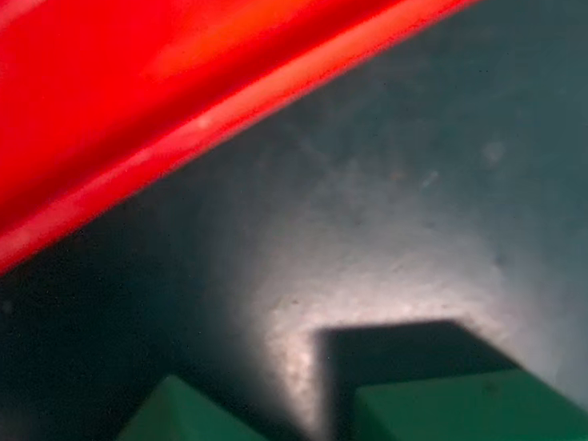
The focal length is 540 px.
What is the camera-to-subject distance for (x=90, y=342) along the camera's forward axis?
0.085 m

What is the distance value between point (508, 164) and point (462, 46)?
0.020m

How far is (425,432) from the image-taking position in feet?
0.309

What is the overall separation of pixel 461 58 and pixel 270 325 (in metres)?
0.049

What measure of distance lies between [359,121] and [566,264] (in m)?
0.045

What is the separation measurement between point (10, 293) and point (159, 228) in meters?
0.026

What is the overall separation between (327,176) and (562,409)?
51 mm

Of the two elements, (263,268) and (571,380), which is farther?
(571,380)

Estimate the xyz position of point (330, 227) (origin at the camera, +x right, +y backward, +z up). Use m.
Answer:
(0.005, -0.093, -0.001)

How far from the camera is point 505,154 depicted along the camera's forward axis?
10.0 centimetres

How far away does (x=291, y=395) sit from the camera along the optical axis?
0.329 ft

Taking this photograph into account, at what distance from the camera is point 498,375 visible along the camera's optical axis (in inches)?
4.29

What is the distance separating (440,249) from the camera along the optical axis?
101mm

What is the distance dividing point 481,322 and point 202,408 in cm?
5.2

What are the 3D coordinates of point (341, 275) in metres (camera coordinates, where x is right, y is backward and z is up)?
(0.006, -0.097, -0.008)

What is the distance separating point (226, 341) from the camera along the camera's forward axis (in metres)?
0.093

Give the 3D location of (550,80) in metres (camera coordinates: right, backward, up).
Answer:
(0.037, -0.098, 0.021)

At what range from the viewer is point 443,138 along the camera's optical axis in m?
0.095

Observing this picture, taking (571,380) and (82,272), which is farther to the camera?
(571,380)

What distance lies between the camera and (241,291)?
91mm
